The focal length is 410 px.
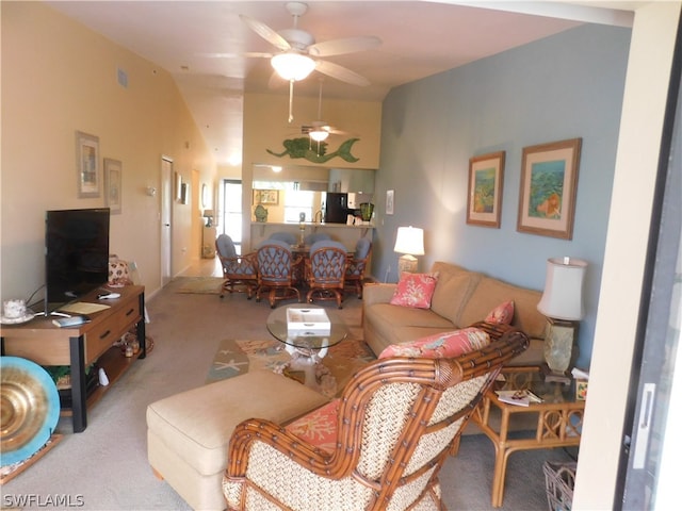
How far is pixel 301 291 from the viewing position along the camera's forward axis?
6.41 meters

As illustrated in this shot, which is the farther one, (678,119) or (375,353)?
(375,353)

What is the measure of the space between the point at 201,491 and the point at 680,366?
174 centimetres

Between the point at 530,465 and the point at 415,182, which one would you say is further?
the point at 415,182

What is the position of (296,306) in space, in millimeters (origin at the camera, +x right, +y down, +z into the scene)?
(-428, 489, 4012)

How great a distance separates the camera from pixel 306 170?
788 centimetres

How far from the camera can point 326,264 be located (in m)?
5.38

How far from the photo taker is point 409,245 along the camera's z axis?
4727 mm

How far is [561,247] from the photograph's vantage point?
2898 millimetres

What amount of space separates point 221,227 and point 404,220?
775cm

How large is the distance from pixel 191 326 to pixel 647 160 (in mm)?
4395

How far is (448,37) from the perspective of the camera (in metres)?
3.57

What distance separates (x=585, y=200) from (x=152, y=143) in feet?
16.5

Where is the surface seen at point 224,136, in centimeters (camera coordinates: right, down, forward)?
(-269, -274, 958)

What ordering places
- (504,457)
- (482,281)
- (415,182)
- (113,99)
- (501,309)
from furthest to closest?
(415,182), (113,99), (482,281), (501,309), (504,457)

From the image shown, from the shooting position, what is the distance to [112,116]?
419 centimetres

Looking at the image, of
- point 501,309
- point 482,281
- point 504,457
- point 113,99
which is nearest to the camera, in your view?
point 504,457

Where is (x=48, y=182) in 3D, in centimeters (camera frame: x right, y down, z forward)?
(-221, -55, 313)

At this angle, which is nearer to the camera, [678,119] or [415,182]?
[678,119]

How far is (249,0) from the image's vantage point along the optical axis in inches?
123

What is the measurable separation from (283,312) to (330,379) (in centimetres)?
71

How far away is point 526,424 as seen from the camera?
2.26 meters

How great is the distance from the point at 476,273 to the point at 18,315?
341cm
